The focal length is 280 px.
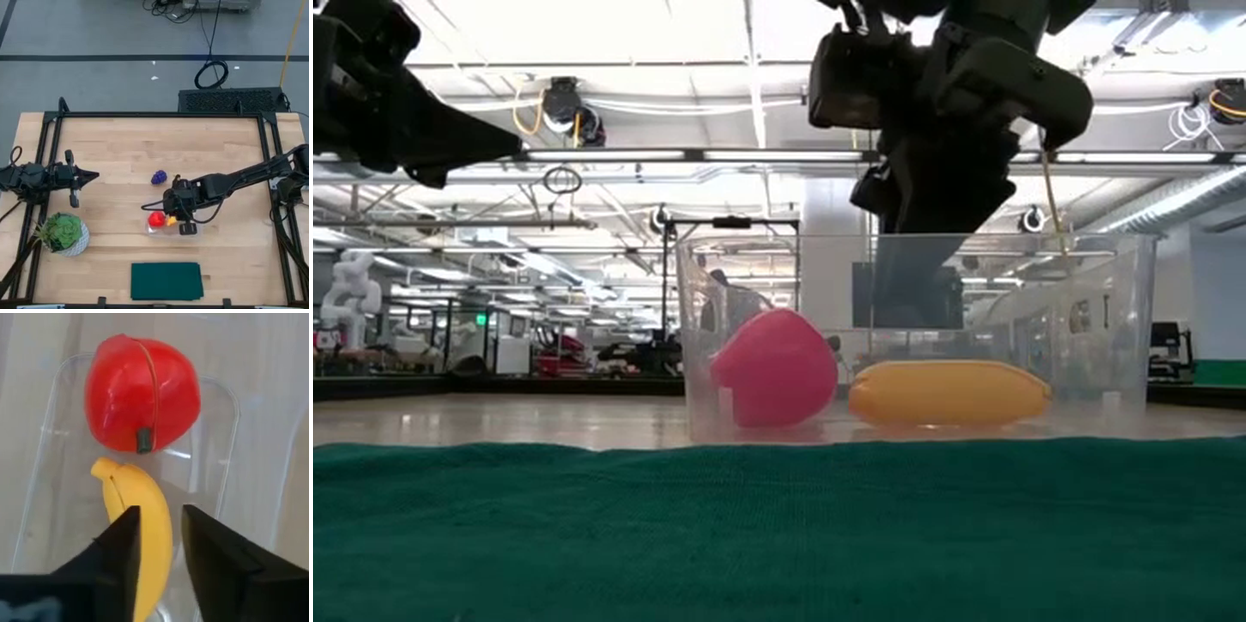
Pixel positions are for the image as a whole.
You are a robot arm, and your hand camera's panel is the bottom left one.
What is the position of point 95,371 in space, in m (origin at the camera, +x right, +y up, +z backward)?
(-0.027, 0.044, -0.125)

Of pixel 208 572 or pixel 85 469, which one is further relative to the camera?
pixel 85 469

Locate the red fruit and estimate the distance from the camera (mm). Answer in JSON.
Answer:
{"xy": [142, 393], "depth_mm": 121}

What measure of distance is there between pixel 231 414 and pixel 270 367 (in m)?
0.040

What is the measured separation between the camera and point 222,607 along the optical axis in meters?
0.069

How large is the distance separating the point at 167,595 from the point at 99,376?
13.4 cm

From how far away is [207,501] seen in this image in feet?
0.584

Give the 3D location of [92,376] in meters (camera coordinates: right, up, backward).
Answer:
(-0.029, 0.042, -0.127)

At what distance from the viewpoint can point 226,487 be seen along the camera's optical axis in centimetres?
17.9

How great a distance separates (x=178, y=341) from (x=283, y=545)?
5.73 inches

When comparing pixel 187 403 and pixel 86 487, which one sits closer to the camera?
pixel 187 403

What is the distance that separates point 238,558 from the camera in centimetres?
6.5

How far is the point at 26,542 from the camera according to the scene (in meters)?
0.168

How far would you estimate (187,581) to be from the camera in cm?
17.5

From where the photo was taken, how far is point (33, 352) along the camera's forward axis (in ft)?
0.568

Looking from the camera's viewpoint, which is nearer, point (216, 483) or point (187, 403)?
point (187, 403)

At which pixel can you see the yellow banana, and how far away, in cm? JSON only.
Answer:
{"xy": [147, 515], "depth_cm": 14.1}

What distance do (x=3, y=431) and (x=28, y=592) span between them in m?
0.162

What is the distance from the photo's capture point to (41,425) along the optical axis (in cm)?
17.1
